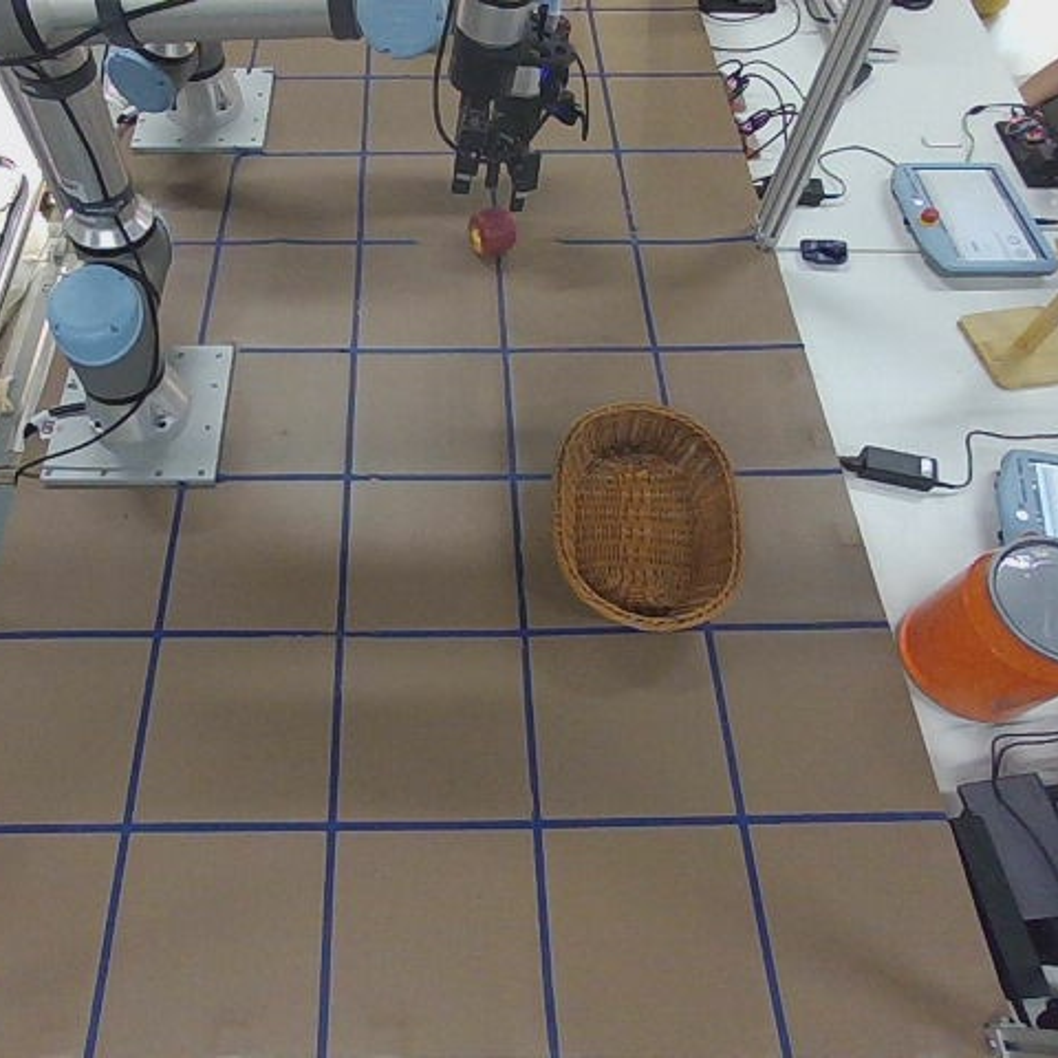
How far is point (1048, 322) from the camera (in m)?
1.338
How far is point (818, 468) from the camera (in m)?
1.184
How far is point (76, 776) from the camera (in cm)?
97.7
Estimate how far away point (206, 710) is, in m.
1.015
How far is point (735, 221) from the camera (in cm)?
143.9
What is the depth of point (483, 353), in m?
1.299
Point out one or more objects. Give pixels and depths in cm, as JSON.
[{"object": "red yellow apple", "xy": [490, 230], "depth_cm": 134.3}, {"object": "woven wicker basket", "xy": [649, 516], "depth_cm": 112.6}, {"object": "orange bucket with lid", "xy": [1030, 627], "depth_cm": 91.9}, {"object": "black power adapter", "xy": [871, 461], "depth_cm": 126.3}, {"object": "aluminium frame post", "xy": [854, 47], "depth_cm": 110.1}, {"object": "wooden stand", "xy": [1030, 347], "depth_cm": 136.6}]
